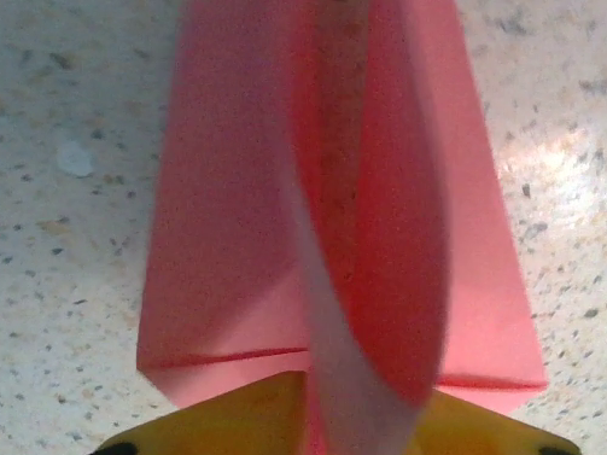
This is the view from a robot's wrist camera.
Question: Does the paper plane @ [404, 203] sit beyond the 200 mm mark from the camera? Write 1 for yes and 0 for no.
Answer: 0

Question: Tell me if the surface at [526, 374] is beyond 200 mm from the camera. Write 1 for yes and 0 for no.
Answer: 0

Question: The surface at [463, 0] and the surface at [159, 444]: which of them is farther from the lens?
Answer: the surface at [463, 0]

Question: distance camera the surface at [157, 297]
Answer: 118 mm

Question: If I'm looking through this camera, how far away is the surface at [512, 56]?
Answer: 92 mm

